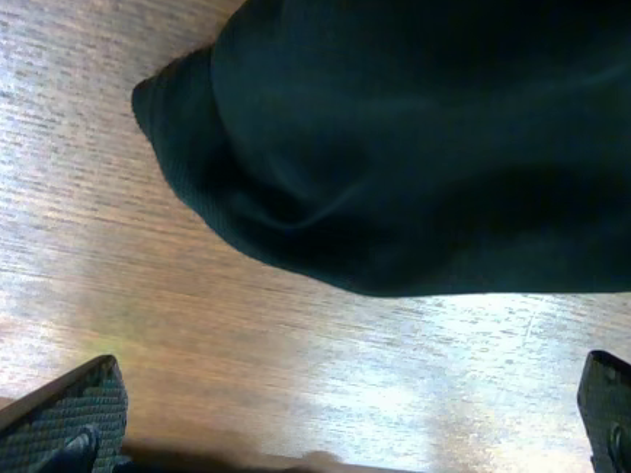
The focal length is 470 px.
From the fingertips, the distance to the fabric at (479,121) comes to 7.1 centimetres.
